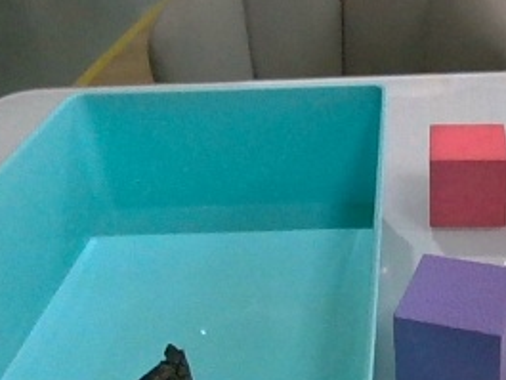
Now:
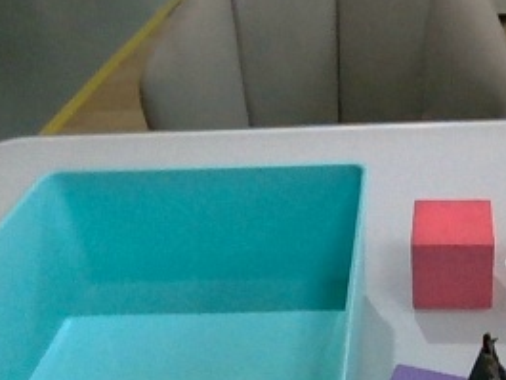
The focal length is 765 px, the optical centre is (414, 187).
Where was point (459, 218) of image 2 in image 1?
[474, 139]
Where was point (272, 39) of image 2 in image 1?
[277, 3]
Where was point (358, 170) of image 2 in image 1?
[378, 90]
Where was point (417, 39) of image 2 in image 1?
[420, 1]
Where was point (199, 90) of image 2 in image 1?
[207, 51]
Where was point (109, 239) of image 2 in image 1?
[132, 164]
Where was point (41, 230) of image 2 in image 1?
[68, 148]
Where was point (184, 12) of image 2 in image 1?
out of view
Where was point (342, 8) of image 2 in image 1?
out of view
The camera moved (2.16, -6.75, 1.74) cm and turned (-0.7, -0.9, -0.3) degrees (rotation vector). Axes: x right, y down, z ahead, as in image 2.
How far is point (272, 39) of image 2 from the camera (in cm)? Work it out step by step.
Match in image 1: (277, 3)
Lens distortion: small
Corrected for the turn = (277, 3) rotated by (0.7, 0.9, 0.3) degrees = (290, -7)
Disparity in y = -7 - 39 = -46 px
Pixels from centre = -7 - 187 = -194 px
Depth = (focal length * move down - pixels from centre * move ahead) / disparity = (765 * (-6.75) - (-194) * 1.74) / (-46) = (-5163.75 - (-337.56)) / (-46) = -4826.19 / (-46) = 104.9 cm
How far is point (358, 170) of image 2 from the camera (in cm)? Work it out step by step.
Match in image 1: (378, 90)
Lens distortion: small
Corrected for the turn = (378, 90) rotated by (0.7, 0.9, 0.3) degrees = (391, 80)
Disparity in y = 80 - 170 = -90 px
Pixels from centre = 80 - 187 = -107 px
Depth = (focal length * move down - pixels from centre * move ahead) / disparity = (765 * (-6.75) - (-107) * 1.74) / (-90) = (-5163.75 - (-186.18)) / (-90) = -4977.57 / (-90) = 55.3 cm
